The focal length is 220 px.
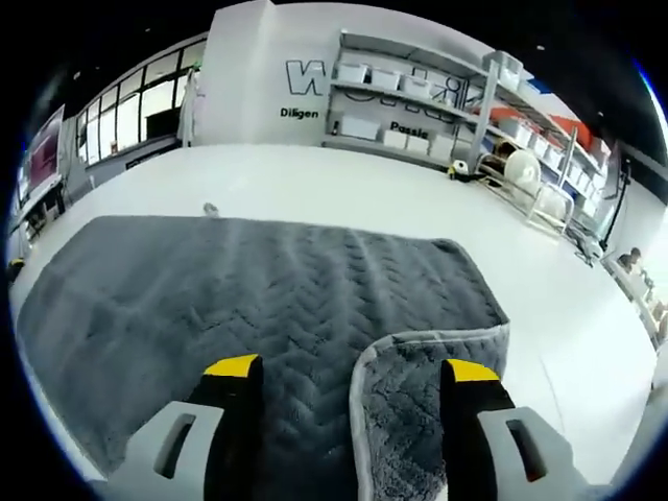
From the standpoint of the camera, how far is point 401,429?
99 mm

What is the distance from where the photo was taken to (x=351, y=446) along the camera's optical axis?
9.2 cm

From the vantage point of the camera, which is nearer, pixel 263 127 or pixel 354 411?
pixel 354 411

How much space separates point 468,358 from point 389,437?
3.28 inches

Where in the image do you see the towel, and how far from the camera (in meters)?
(240, 303), 0.162 meters

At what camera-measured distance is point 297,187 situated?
16.19 inches

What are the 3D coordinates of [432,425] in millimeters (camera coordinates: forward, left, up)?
(101, -53, -102)

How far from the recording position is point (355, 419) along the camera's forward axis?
10.1cm

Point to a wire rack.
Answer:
[533, 217]

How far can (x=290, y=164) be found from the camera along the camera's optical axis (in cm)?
56.7

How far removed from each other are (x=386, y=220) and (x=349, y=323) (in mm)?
216

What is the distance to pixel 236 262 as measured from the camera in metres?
0.199

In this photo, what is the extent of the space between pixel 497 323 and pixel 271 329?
0.213 m

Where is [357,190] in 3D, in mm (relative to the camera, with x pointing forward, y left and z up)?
(440, -23, 144)

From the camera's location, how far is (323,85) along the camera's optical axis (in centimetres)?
189.8

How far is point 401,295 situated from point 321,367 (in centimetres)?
10.1

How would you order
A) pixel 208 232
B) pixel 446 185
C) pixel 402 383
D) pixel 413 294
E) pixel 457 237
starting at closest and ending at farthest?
pixel 402 383
pixel 413 294
pixel 208 232
pixel 457 237
pixel 446 185

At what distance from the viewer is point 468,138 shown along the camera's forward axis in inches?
83.28

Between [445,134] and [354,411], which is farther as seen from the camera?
[445,134]
